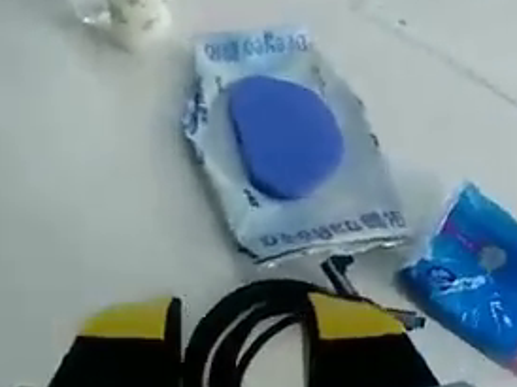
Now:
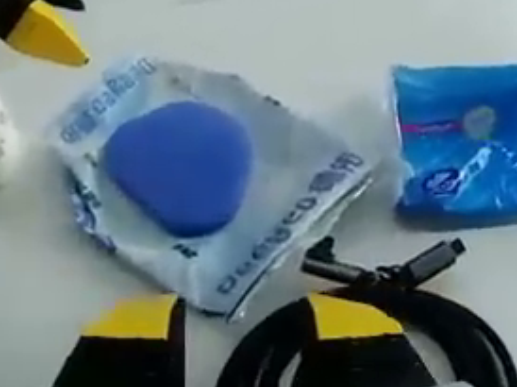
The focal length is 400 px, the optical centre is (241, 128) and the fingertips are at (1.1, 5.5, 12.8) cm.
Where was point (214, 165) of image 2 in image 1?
[306, 153]
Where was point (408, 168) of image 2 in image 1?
[428, 252]
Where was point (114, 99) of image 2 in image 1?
[262, 50]
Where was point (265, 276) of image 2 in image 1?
[298, 253]
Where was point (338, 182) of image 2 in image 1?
[381, 227]
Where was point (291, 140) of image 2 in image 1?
[369, 176]
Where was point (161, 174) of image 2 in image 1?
[265, 132]
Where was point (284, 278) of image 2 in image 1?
[307, 263]
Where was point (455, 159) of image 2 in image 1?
[459, 269]
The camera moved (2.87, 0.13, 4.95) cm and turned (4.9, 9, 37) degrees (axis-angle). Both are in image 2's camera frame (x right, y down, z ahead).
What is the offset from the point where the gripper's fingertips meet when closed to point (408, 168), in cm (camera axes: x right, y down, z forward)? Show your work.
Match in image 1: (428, 252)
Lens distortion: too large to triangulate
Depth by eye ≈ 16.6 cm
Right of the camera ≈ 7.4 cm
Down from the camera ≈ 1.8 cm
Offset = (right, down, depth) - fingertips = (7.4, 1.8, 16.6) - (1.1, 5.5, 12.8) = (6.3, -3.7, 3.8) cm
Between the fingers? no
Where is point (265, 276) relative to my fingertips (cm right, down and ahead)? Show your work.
Match in image 1: (298, 253)
Lens distortion: too large to triangulate
Depth by eye ≈ 14.8 cm
Right of the camera ≈ 0.9 cm
Down from the camera ≈ 5.8 cm
Offset = (right, down, depth) - fingertips = (0.9, 5.8, 14.8) - (1.1, 5.5, 12.8) = (-0.2, 0.3, 2.0) cm
Between the fingers? no
